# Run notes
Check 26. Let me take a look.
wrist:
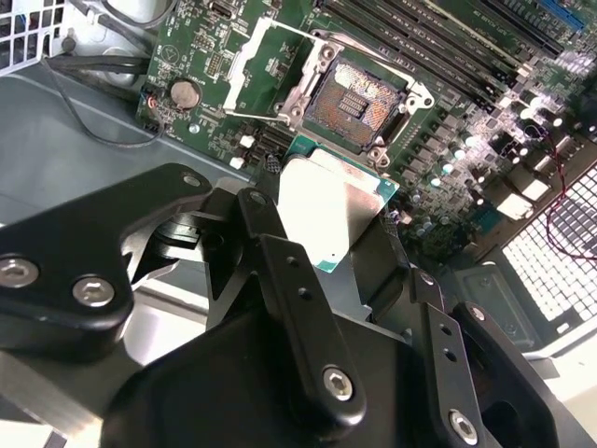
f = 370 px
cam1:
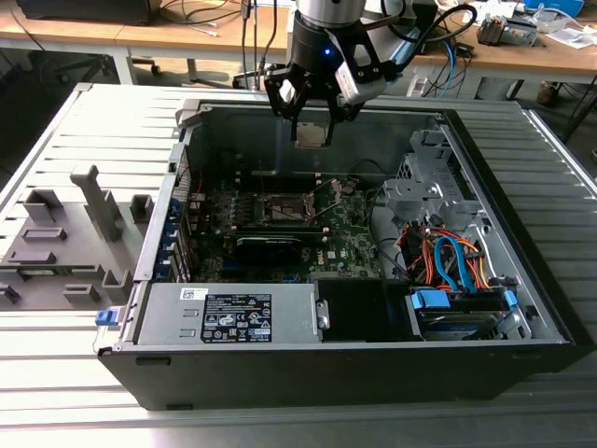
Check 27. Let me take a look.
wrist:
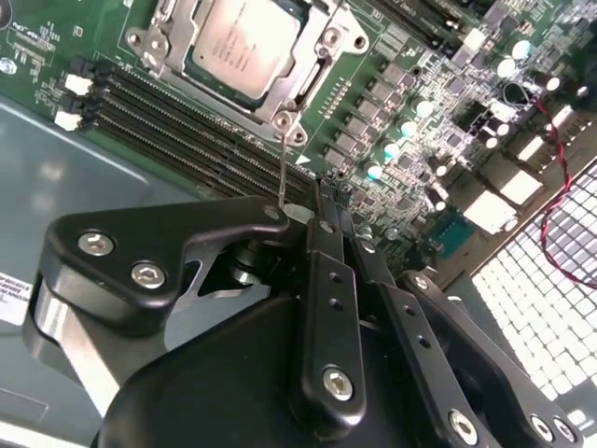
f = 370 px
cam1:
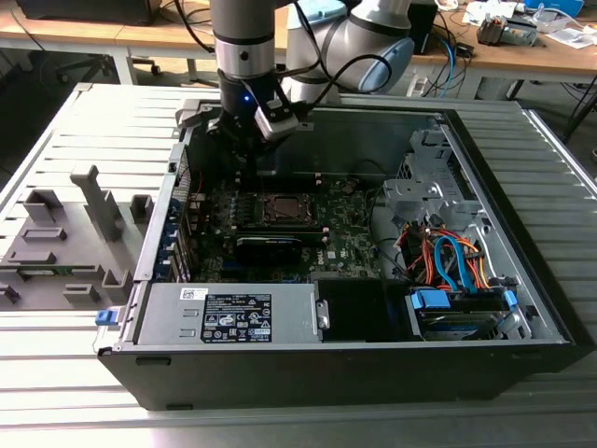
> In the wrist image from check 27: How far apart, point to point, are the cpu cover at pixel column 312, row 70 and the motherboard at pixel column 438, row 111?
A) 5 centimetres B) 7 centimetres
B
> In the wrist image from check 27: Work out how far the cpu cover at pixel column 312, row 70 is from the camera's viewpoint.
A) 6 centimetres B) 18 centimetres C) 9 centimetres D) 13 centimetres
B
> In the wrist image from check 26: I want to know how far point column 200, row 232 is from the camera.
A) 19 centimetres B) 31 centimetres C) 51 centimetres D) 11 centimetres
D
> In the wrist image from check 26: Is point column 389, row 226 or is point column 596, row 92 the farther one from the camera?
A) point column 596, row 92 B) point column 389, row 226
A
